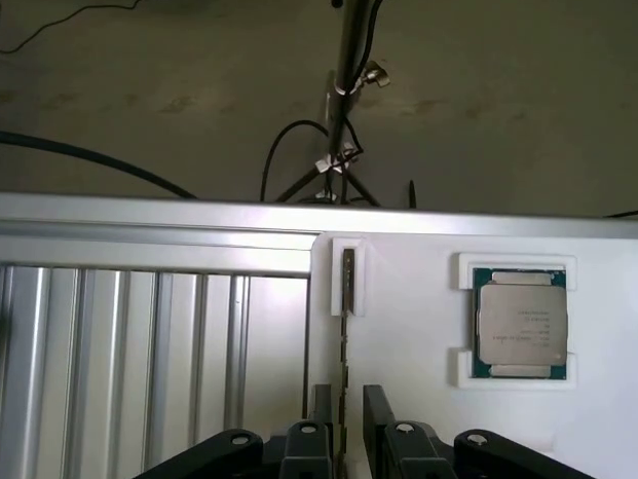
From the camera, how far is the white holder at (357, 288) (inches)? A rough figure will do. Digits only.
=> 7
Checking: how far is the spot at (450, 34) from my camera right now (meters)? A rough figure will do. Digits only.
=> 1.14
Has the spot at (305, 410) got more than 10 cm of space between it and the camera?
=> Yes
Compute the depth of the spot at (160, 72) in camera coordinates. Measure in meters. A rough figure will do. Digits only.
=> 1.10
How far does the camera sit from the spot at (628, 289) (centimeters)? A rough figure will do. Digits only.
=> 20
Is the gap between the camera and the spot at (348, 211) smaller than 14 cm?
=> No
